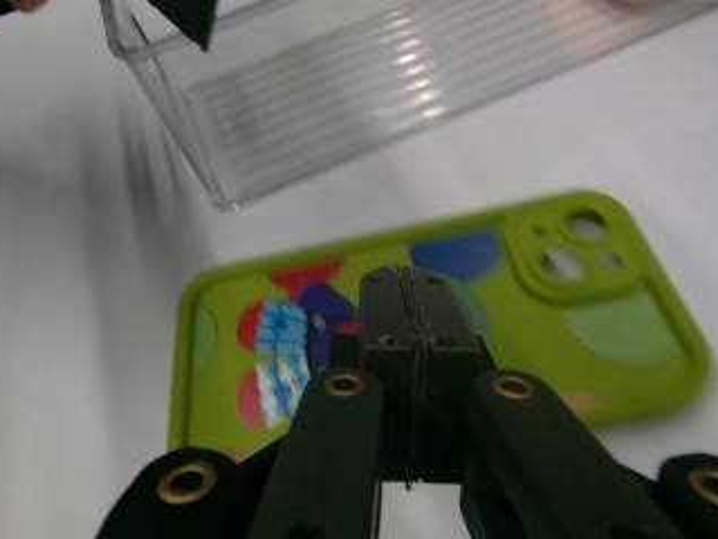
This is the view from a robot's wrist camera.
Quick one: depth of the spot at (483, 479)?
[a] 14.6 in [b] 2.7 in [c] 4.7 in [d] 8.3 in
[b] 2.7 in

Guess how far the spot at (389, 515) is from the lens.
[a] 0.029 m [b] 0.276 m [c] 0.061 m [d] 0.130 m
[d] 0.130 m

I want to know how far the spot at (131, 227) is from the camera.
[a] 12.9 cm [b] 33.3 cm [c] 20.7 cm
[c] 20.7 cm

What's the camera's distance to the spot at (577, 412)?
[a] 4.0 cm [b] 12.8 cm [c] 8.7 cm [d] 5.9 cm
[b] 12.8 cm

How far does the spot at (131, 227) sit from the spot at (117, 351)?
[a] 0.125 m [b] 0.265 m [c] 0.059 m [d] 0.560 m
[c] 0.059 m

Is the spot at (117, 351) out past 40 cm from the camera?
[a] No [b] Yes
[a] No

